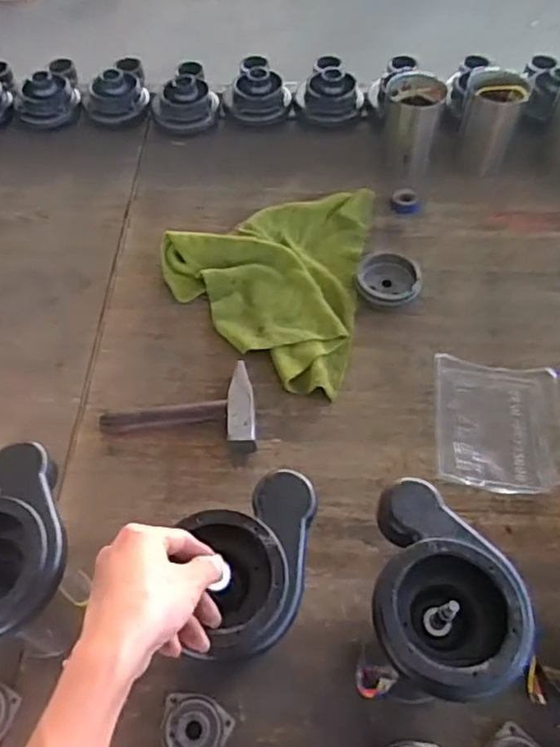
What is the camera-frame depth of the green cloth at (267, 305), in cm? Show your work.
Edges: (160, 254), (363, 254)
Physical size across the line of sight ≈ 29.6 cm
Size in the image = 363 - 160 = 203 px
Focal length ≈ 630 px
Distance = focal length · physical size / size in the image = 630 · 29.6 / 203 = 91.9 cm
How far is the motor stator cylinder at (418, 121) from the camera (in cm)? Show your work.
Edges: (423, 71), (395, 177)
Physical size across the line of sight ≈ 17.6 cm
Size in the image = √((423 - 395)² + (177 - 71)²) = 110 px
Distance = focal length · physical size / size in the image = 630 · 17.6 / 110 = 100.8 cm
